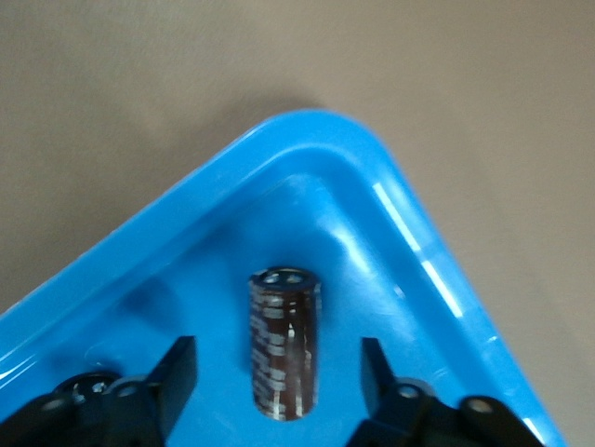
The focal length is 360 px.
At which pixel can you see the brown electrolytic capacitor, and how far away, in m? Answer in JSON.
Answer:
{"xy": [284, 345], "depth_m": 0.146}

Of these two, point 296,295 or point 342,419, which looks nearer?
point 296,295

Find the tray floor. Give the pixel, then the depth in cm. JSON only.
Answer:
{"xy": [372, 279], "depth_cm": 17.4}

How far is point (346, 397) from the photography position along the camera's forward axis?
7.40 inches

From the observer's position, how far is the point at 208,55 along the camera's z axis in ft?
0.479

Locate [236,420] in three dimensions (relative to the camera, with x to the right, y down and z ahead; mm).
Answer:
(-33, 99, 184)

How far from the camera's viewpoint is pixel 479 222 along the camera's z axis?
0.178 meters

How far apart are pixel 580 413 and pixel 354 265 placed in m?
0.175

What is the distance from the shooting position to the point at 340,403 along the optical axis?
18.9 cm

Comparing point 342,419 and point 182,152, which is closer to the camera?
point 182,152

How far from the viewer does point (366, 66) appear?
154 mm

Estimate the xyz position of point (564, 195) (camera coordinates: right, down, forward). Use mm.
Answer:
(133, -16, 180)

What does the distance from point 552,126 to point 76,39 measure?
0.211 meters

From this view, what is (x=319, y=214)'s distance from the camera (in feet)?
0.535

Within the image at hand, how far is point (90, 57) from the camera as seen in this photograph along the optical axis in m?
0.141

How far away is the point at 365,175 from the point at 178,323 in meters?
0.108

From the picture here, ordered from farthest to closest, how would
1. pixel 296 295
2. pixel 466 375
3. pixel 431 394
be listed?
1. pixel 466 375
2. pixel 296 295
3. pixel 431 394

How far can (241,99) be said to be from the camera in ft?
0.497

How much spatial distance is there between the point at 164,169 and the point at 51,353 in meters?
0.097
